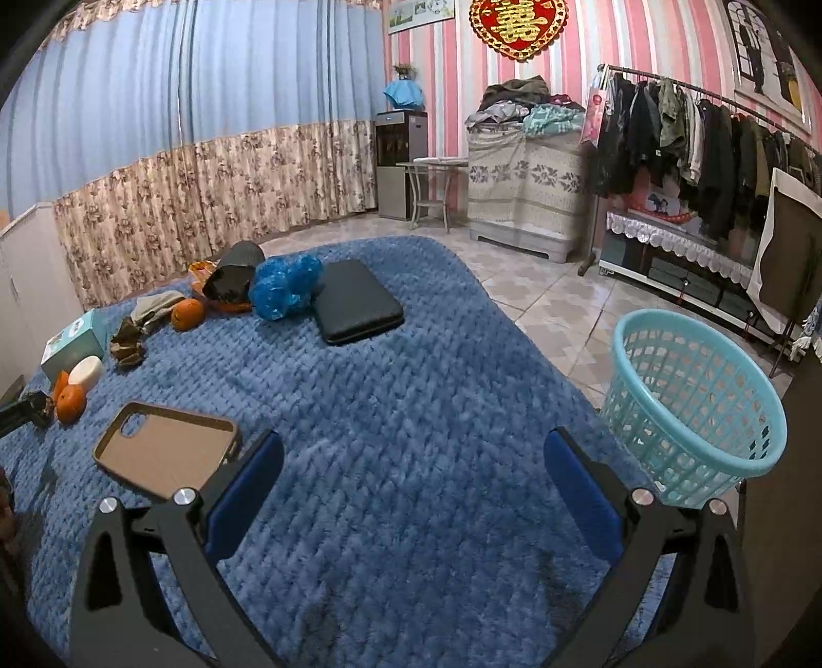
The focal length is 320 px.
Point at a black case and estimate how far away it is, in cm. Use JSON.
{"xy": [352, 304], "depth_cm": 31.3}
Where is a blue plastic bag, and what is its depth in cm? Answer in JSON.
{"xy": [281, 286], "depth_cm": 29.1}
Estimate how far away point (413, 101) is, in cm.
222.5
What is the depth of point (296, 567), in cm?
12.4
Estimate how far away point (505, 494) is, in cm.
15.7
